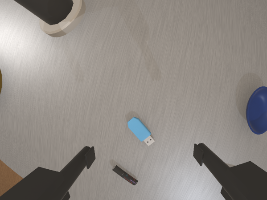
> image from the wrist: is it up or down to get on the bowl @ (261, 110)
a. up
b. down
a
> Give the sideways, vertical and forward/back distances from the fingertips to the plug @ (140, 130). (in centimetres) Roughly is fine.
Left by 0cm, up by 0cm, forward by 6cm
> In image terms, is the bowl @ (261, 110) left of the end effector?
a. No
b. Yes
a
> How much does the wrist need to advance for the fingertips to be even with the bowl @ (261, 110)?
a. 4cm
b. 7cm
b
